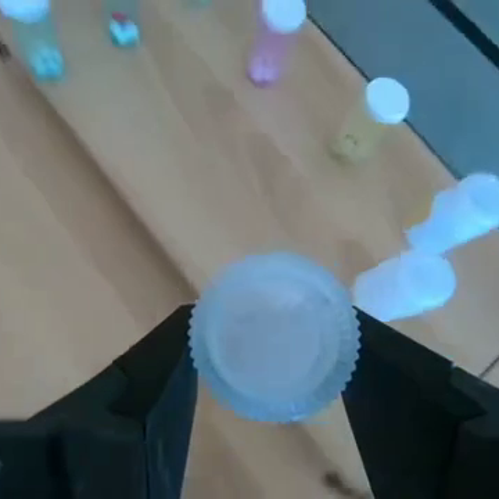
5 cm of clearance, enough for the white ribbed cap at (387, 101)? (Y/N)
Y
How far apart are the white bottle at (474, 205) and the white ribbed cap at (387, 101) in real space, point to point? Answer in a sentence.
I get 7.4 cm.
